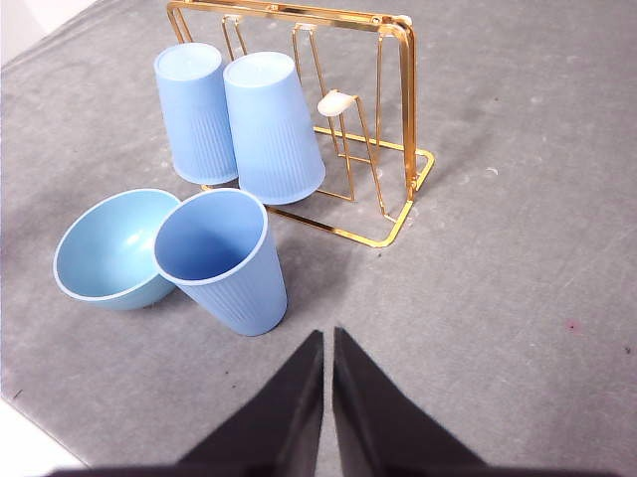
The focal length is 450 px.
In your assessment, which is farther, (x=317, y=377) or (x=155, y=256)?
(x=155, y=256)

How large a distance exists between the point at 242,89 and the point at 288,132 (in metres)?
0.048

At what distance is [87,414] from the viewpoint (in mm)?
359

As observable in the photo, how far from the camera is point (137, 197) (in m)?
0.427

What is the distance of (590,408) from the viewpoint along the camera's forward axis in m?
0.297

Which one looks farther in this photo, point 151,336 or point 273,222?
point 273,222

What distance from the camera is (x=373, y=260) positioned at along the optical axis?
0.399 metres

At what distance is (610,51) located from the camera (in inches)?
20.14

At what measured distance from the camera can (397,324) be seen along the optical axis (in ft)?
1.173

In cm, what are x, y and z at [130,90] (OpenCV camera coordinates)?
(-28.2, -21.2, 65.2)

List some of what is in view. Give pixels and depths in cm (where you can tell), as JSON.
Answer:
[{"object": "pale cap", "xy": [333, 102], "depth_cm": 31.1}, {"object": "bowl", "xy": [112, 249], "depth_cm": 43.4}, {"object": "cupboard", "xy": [398, 149]}, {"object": "cup", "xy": [224, 260], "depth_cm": 37.3}]

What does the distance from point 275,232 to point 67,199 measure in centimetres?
27.1

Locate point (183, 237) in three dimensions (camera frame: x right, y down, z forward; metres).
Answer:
(-0.107, 0.000, 0.335)

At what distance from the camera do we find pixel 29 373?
0.392 metres

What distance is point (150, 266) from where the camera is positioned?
1.420ft

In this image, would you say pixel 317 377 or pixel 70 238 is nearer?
pixel 317 377

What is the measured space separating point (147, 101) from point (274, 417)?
63.8 cm

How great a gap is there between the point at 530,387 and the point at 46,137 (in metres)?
0.653
